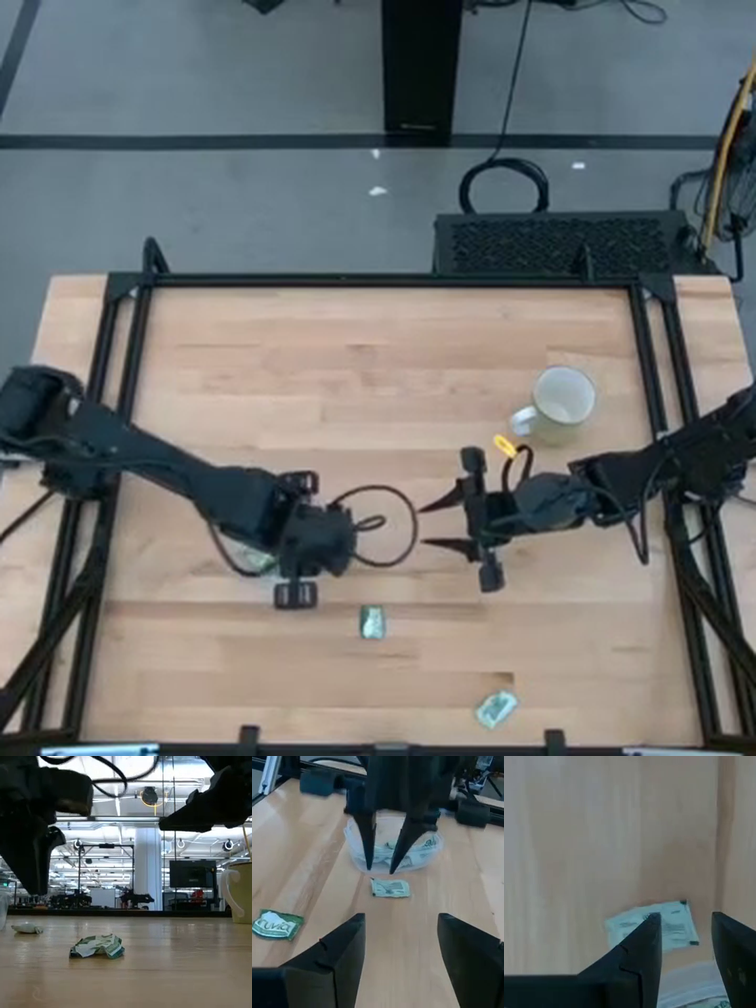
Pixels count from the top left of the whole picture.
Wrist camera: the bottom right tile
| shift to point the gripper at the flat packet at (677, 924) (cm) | left 0, then down 2 |
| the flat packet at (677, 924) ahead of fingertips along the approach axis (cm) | 3 |
